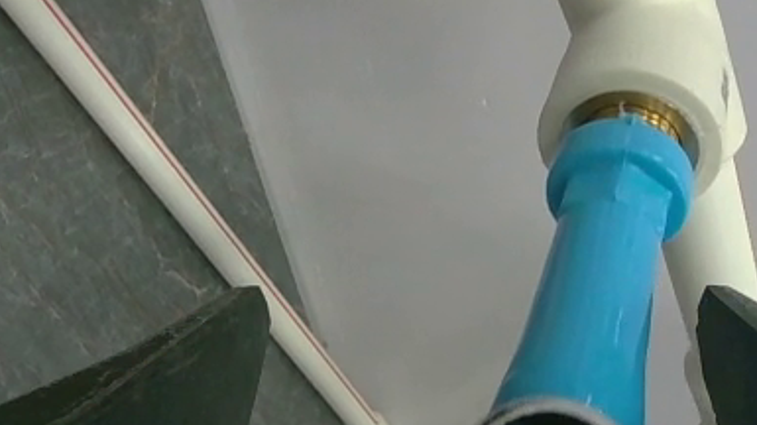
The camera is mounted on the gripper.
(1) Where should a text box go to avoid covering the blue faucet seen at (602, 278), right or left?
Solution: left
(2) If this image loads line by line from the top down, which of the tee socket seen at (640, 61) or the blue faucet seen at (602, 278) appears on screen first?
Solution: the tee socket
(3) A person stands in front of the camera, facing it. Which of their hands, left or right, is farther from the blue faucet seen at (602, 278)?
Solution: right
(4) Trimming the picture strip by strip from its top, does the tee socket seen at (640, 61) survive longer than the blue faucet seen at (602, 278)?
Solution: no
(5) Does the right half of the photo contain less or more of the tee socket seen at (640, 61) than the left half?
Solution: more
